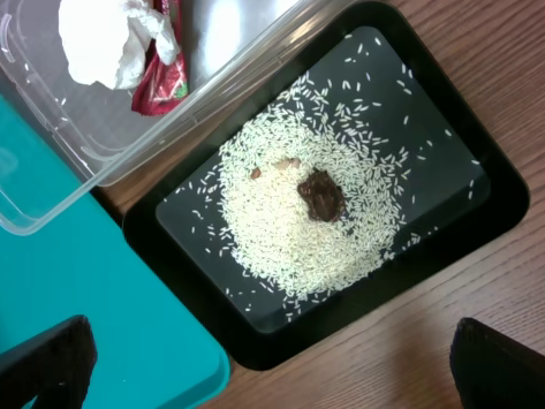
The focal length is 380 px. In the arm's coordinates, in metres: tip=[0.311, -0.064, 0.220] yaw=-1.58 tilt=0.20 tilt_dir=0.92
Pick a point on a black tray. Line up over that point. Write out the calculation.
Black tray: pixel (456, 222)
Going straight down, the gripper lands at: (317, 160)
Error right in the image ≈ 0.114 m
Error up in the image ≈ -0.046 m
Image right, in the arm's axes = (cos(yaw), sin(yaw)) = (cos(-1.58), sin(-1.58)) = (-0.009, -1.000)
Image up, in the arm's axes = (-sin(yaw), cos(yaw)) = (1.000, -0.009)
Move = error right · image right + error up · image up = 0.114 · (-0.009, -1.000) + (-0.046) · (1.000, -0.009) = (-0.047, -0.114) m
Goal = tip + move = (0.311, -0.064) + (-0.047, -0.114) = (0.264, -0.178) m
Length of the move = √((-0.047)² + (-0.114)²) = 0.123 m
Lined up already (within 0.02 m)? 0.123 ≥ 0.02, so no
